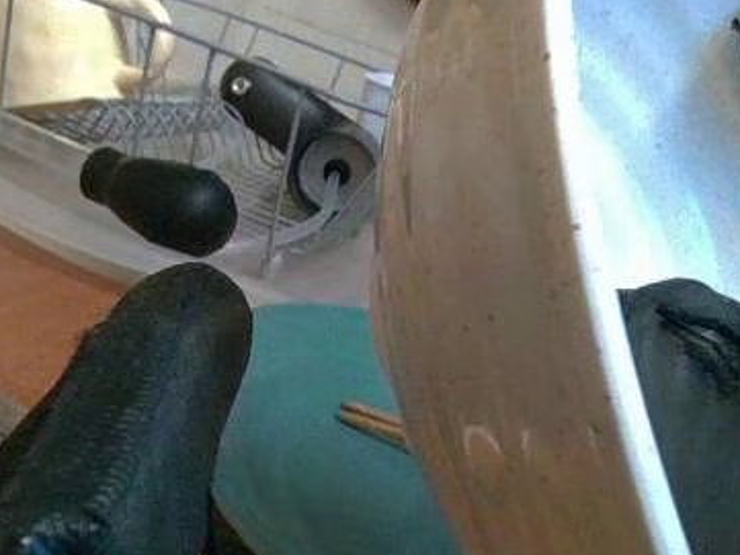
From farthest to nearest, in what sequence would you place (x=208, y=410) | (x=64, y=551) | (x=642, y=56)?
(x=642, y=56) → (x=208, y=410) → (x=64, y=551)

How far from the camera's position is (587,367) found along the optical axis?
0.205 ft

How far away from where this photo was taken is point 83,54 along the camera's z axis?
0.47 meters

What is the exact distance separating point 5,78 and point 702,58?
41.2 cm

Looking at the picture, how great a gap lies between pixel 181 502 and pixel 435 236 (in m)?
0.04

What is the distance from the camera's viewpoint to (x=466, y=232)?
0.08 meters

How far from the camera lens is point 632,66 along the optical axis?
177 millimetres

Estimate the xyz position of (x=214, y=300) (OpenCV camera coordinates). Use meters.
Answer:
(-0.017, 0.003, 0.092)

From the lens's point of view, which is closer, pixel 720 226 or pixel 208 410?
pixel 208 410

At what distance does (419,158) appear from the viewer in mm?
88

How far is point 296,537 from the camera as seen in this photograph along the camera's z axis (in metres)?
0.23

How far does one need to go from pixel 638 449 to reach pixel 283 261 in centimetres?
42.1

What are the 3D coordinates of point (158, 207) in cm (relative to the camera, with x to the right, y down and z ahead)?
(-10.1, -3.3, 39.0)

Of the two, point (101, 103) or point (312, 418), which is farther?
point (101, 103)

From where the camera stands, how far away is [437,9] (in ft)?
0.30

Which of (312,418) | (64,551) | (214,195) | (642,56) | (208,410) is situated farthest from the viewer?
(214,195)

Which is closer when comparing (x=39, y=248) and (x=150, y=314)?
(x=150, y=314)

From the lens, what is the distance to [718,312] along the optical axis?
0.08 meters

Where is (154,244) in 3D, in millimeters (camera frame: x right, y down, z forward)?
(-105, -16, 398)

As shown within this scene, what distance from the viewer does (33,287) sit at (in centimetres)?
36.9

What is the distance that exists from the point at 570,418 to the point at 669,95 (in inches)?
5.41

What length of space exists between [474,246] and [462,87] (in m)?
0.01
